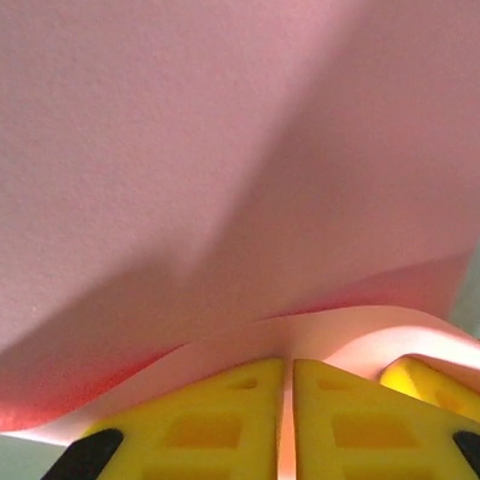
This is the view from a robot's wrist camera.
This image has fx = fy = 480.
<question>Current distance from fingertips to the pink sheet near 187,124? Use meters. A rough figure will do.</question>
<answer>0.06</answer>
